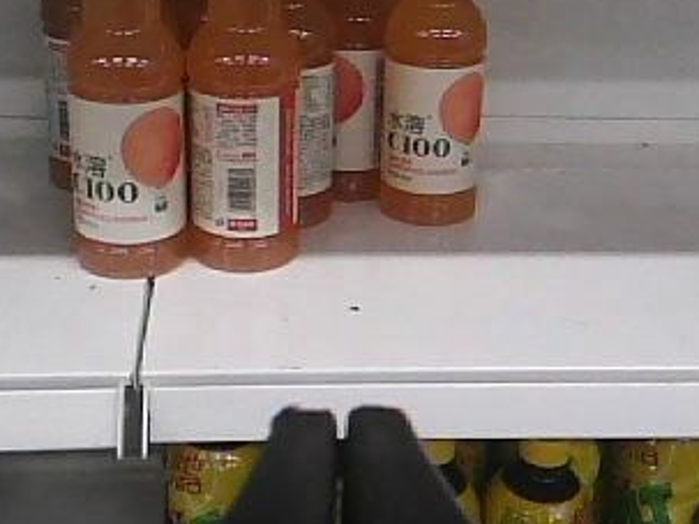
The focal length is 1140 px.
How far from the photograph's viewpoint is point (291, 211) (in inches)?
25.84

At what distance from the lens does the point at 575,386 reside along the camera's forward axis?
0.566m

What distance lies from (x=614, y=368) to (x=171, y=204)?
0.832ft

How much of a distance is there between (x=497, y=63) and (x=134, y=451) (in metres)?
0.441

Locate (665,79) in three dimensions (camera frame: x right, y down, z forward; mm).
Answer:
(240, -139, 870)

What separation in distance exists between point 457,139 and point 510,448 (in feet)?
0.624

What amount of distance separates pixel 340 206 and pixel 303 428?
0.635 metres

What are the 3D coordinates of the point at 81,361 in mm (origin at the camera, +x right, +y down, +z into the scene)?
(-131, 48, 561)

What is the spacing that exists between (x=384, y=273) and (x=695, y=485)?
0.919 ft

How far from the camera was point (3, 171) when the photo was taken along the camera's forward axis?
2.549 feet

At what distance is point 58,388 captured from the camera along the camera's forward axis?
545mm

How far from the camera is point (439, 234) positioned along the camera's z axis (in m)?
0.715

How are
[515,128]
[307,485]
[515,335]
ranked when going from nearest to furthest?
[307,485] → [515,335] → [515,128]

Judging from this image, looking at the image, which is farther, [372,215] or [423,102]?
[372,215]

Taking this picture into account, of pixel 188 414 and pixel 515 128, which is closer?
pixel 188 414

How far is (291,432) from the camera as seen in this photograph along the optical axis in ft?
0.367

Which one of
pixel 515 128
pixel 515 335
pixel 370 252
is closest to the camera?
pixel 515 335

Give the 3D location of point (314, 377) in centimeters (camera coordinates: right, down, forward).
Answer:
(-1.7, 5.6, 55.9)

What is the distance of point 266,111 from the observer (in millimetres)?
614

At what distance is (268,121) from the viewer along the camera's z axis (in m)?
0.617

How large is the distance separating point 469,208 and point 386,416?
2.065 feet

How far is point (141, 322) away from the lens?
59.9 centimetres
